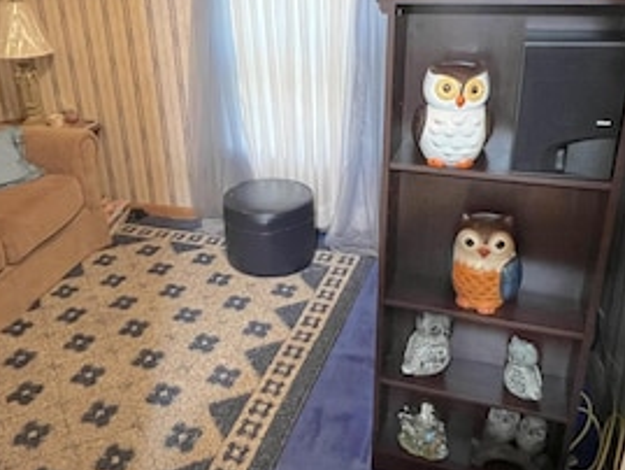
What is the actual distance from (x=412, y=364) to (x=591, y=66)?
90cm

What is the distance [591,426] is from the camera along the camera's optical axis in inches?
76.4

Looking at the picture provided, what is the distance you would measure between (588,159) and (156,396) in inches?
61.4

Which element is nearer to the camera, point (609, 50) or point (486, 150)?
point (609, 50)

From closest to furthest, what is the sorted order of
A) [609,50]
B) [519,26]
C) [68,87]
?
[609,50], [519,26], [68,87]

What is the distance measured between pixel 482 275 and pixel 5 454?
1547mm

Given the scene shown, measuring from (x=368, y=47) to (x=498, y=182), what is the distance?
1.34 metres

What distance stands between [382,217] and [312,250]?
4.44 feet

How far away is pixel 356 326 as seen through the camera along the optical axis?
250 cm

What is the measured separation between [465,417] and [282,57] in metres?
1.82

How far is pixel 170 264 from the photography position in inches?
116

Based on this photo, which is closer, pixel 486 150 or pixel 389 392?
pixel 486 150

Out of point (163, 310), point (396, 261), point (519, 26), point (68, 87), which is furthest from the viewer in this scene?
point (68, 87)

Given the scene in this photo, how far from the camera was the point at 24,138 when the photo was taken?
2.87m

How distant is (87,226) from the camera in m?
2.93

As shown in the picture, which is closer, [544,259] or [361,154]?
[544,259]

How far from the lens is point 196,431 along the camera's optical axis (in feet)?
6.49

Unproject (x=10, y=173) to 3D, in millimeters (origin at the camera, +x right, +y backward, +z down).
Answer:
(-1447, -2737, -300)

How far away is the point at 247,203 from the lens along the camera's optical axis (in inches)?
109

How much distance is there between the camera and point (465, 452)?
1810 millimetres

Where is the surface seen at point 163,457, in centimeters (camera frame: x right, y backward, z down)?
(-47, -188, 68)

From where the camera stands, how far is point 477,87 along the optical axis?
1.41 meters

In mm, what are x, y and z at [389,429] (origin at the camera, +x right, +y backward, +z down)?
(219, -1859, 571)
